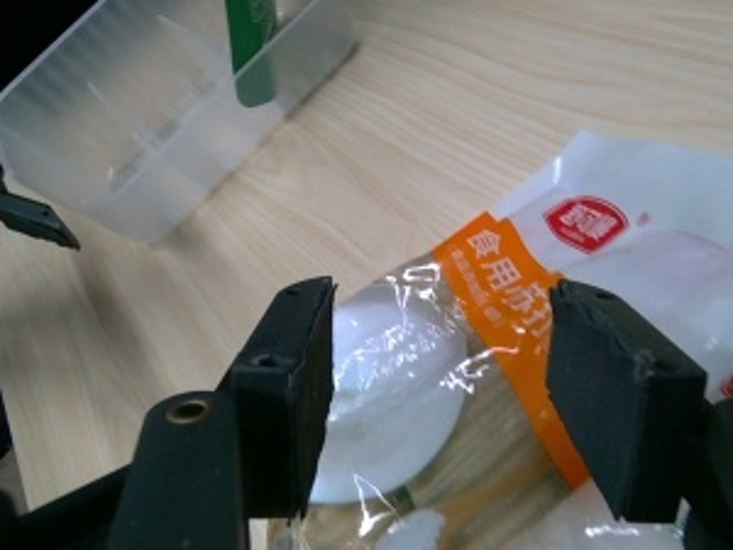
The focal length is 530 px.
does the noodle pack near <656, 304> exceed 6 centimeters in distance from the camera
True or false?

true

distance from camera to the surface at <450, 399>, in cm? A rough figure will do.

It's roughly 17 centimeters from the lens.

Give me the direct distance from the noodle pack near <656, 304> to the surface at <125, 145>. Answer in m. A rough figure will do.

About 0.43 meters.

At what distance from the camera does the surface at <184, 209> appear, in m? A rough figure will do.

I'd estimate 0.36 meters.

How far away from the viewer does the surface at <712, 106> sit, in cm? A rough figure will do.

I'd say 23 centimeters.

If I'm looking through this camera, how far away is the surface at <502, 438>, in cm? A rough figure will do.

Estimated at 14 centimeters.

